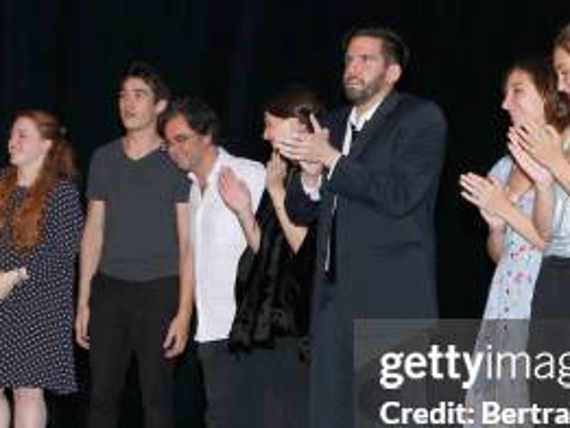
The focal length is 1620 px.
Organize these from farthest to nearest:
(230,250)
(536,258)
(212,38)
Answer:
1. (212,38)
2. (230,250)
3. (536,258)

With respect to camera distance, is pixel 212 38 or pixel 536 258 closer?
pixel 536 258

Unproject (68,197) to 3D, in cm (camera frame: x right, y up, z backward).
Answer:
(-80, 6, -603)

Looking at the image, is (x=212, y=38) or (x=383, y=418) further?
(x=212, y=38)

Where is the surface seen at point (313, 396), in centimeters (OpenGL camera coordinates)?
(8, -54, -479)

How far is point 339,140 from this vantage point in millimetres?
4812

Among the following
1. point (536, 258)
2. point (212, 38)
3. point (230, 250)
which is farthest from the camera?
point (212, 38)

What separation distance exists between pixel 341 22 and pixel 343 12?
0.05 m

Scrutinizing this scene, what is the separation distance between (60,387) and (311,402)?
56.2 inches

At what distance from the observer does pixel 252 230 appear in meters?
5.32

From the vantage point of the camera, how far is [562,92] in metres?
4.25

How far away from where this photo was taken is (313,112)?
509cm

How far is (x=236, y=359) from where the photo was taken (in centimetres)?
564

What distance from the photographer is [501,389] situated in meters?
4.48

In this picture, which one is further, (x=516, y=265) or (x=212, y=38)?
(x=212, y=38)

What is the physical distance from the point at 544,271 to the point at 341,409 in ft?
2.95

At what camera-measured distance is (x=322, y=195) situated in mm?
4804

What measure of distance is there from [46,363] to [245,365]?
87cm

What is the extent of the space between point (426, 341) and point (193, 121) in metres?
1.40

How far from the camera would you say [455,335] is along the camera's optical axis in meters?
5.47

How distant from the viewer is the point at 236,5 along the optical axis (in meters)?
7.03

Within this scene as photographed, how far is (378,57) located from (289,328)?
97 centimetres

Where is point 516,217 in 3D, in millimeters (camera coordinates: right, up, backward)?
(604, -9, -4264)
